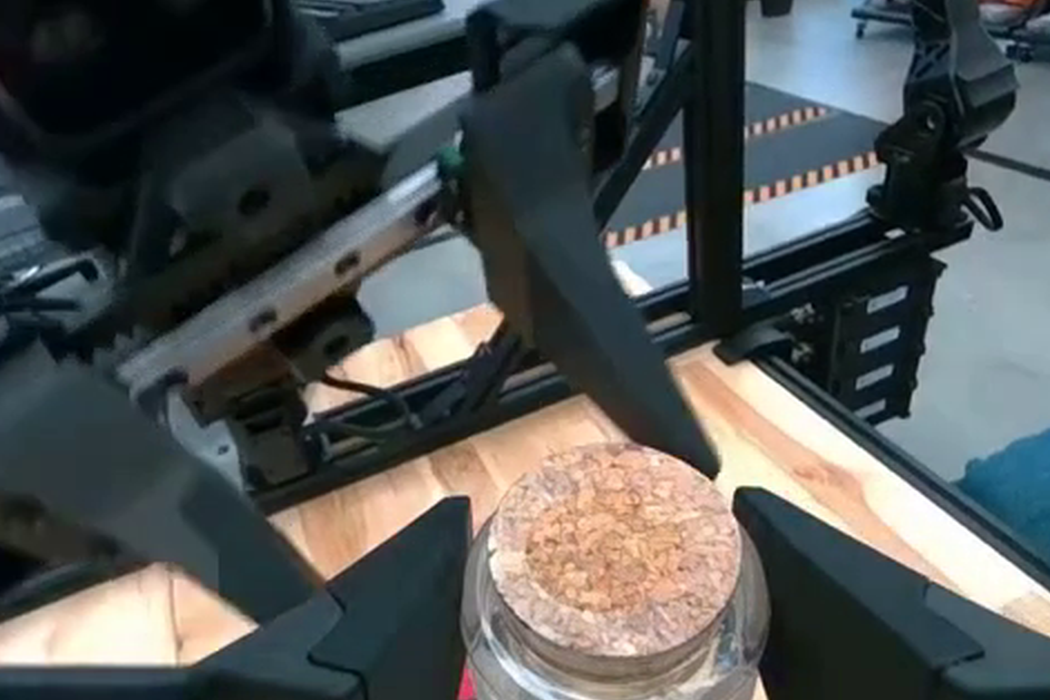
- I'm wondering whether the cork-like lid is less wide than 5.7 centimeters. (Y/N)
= Y
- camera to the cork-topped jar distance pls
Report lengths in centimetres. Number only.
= 8.0
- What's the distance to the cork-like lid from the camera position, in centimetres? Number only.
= 8.4
